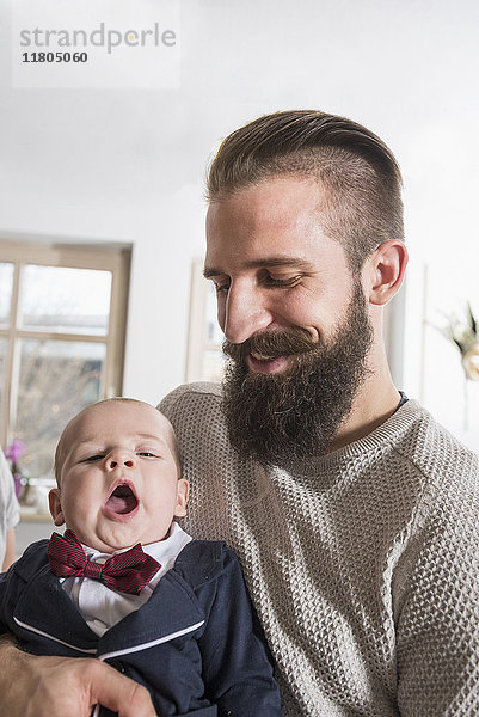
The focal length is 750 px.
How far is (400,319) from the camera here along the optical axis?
5410 millimetres

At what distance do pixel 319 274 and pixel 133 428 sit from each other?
0.41 metres

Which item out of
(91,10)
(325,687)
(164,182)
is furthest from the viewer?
(164,182)

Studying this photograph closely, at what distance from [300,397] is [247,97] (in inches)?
114

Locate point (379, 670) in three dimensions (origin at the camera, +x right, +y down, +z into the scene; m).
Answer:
(0.19, 0.43, 1.04)

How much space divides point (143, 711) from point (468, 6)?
287 cm

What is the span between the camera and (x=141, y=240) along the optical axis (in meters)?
5.25

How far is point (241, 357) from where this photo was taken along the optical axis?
1248 mm

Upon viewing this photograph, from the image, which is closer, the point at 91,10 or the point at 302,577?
the point at 302,577

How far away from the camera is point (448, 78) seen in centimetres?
351

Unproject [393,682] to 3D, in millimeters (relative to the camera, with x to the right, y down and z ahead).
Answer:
(214, 450, 1044)

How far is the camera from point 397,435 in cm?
115

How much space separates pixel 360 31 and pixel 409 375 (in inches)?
109

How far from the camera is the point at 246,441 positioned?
4.19ft

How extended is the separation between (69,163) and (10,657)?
403 cm

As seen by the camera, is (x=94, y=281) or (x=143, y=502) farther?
(x=94, y=281)

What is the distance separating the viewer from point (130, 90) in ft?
12.1

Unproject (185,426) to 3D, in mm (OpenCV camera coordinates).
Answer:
(-103, 129, 1439)

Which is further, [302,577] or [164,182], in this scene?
[164,182]

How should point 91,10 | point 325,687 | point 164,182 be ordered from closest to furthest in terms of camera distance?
point 325,687, point 91,10, point 164,182

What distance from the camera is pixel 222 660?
3.60ft

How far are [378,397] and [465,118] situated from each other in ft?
10.1

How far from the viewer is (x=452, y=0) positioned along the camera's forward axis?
9.50ft
